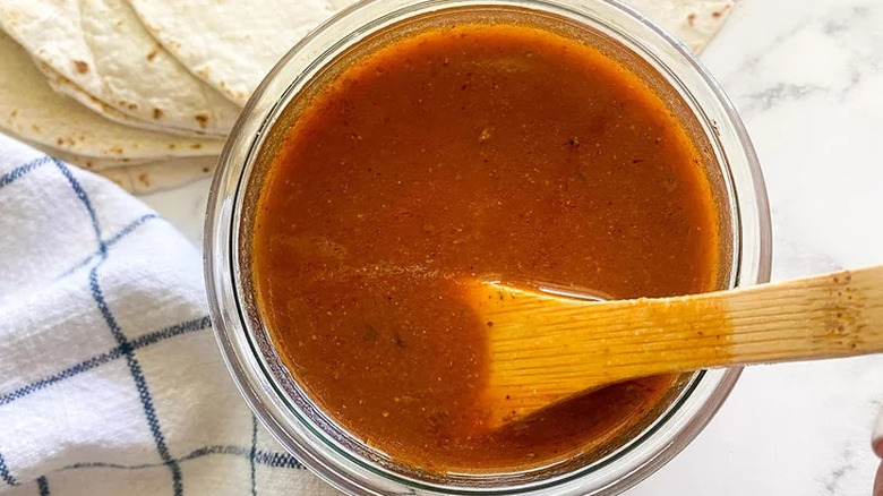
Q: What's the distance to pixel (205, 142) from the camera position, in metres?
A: Roughly 0.37 m.
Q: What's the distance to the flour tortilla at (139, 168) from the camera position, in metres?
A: Roughly 0.37 m.
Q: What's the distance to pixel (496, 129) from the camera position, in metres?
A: Roughly 0.31 m.
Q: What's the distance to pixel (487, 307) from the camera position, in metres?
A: Roughly 0.30 m.
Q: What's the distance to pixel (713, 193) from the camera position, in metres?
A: Roughly 0.32 m.
